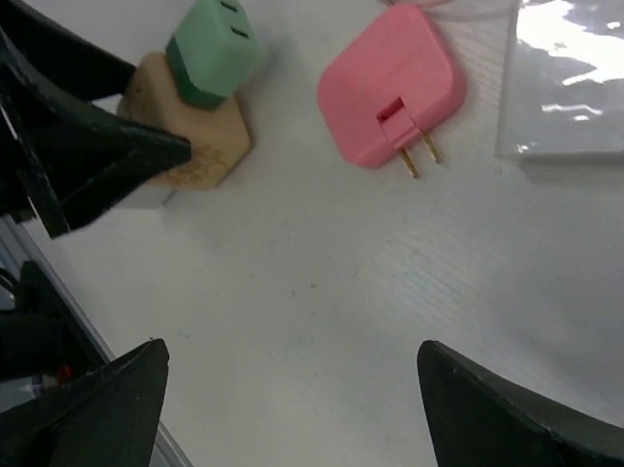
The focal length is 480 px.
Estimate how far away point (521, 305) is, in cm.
20.6
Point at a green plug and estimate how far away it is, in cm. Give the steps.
Location: (215, 50)
Opposite edges: (178, 29), (248, 76)
Size in the image = sqrt((248 - 178)^2 + (76 - 29)^2) = 84 px
True size ≈ 4.4 cm
Depth = focal length * true size / size in the image = 480 * 4.4 / 84 = 25.1 cm
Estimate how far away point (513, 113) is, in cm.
17.5
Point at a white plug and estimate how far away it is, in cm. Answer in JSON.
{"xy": [590, 87], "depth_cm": 15.8}
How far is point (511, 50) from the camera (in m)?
0.17
